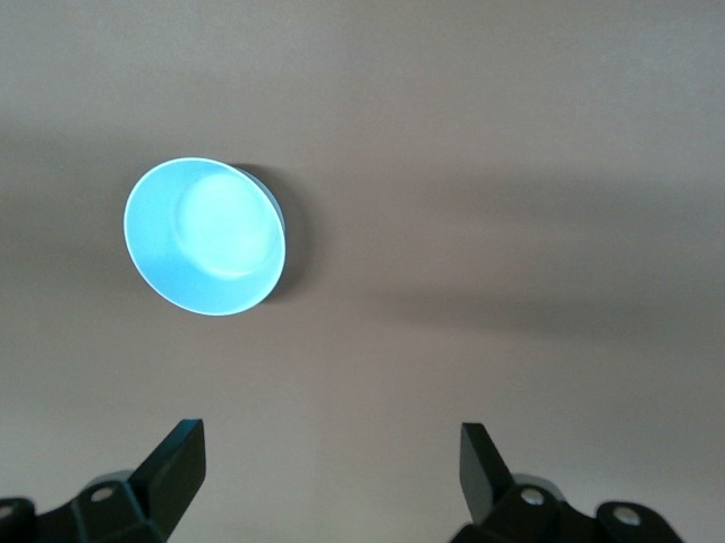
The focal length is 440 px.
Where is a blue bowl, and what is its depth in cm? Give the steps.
Position in the image: (204, 236)
Edges: (205, 158), (205, 315)
Span in the image = 315 − 158 = 157 px
Actual span ≈ 11.8 cm
Depth = focal length × actual span / span in the image = 440 × 11.8 / 157 = 33.1 cm
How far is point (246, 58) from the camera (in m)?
0.311
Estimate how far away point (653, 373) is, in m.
0.374
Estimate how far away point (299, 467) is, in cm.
44.7
